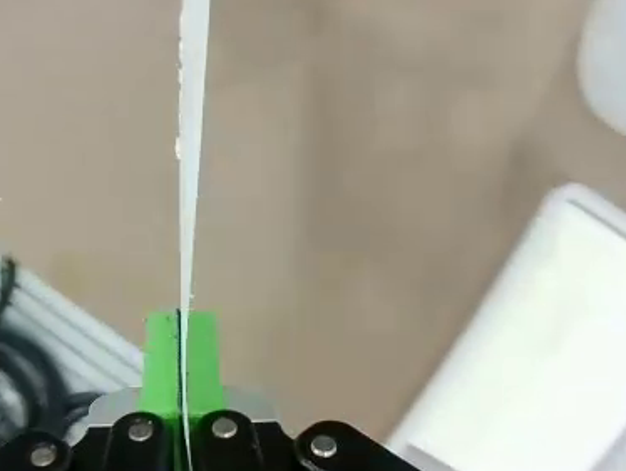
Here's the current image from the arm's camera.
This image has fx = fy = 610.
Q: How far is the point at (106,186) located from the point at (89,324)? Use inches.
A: 10.0 inches
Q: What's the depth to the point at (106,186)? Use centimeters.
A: 51.7 centimeters
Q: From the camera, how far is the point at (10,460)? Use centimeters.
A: 9.2 centimeters
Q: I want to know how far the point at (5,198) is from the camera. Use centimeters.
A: 53.8 centimeters
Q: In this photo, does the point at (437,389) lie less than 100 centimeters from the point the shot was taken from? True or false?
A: true
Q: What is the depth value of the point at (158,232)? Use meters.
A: 0.516 meters
